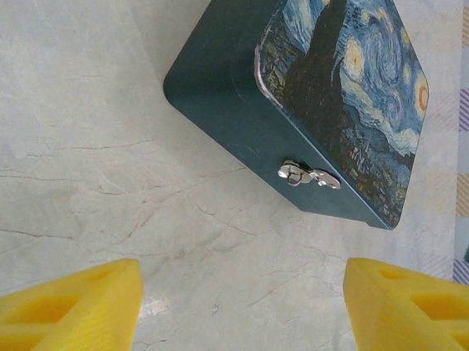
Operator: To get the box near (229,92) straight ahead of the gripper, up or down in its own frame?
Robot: up
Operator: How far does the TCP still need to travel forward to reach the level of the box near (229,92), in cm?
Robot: 7.2 cm
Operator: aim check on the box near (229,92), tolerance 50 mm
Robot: yes
